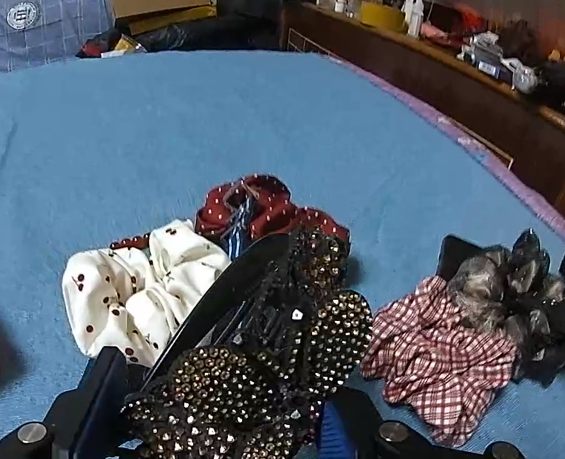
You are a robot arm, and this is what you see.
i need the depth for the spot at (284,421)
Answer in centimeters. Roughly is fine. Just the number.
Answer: 10
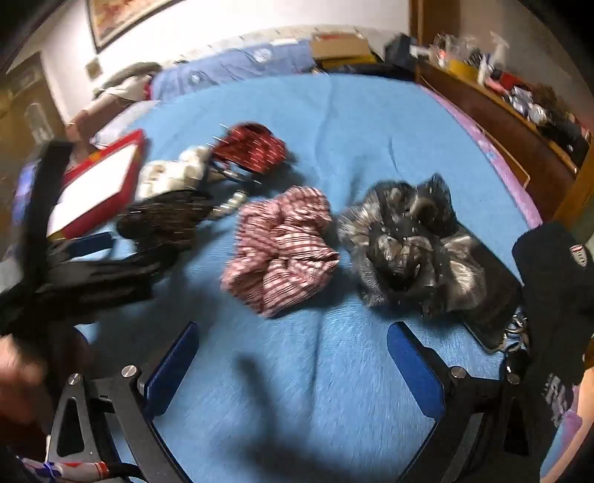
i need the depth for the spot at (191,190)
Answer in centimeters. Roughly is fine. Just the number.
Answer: 18
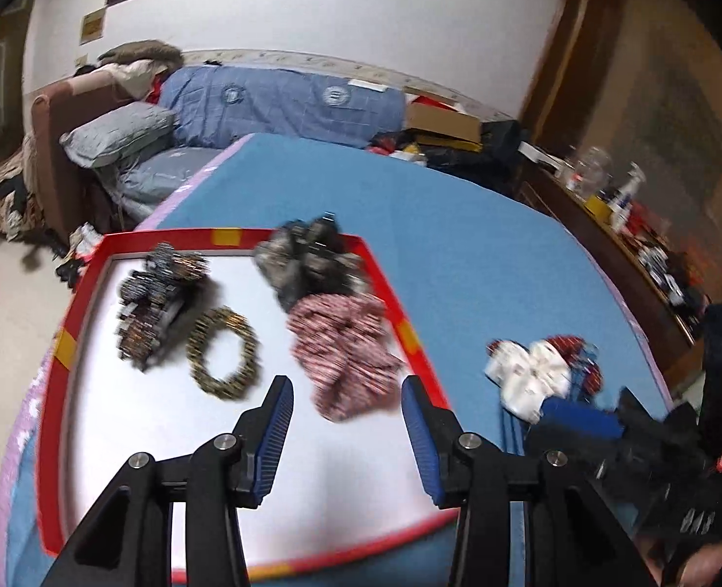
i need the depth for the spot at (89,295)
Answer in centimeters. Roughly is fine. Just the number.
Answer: 17
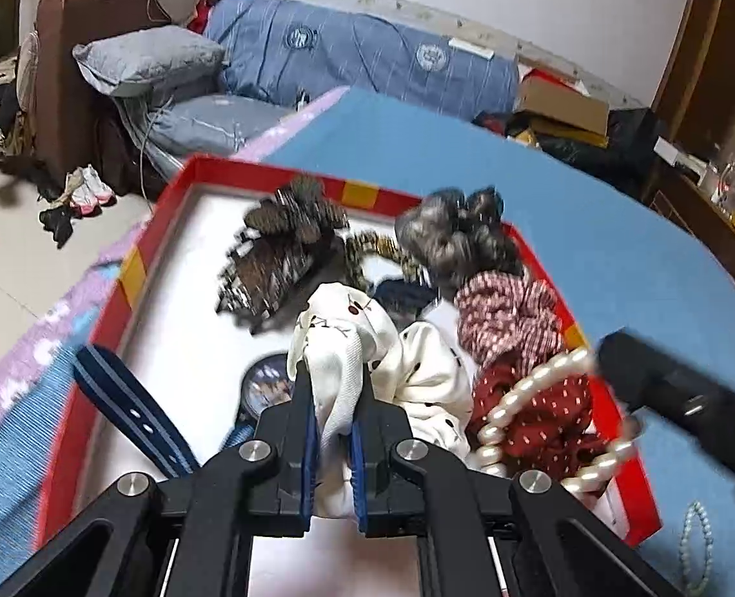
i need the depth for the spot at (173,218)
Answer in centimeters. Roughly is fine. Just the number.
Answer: 22
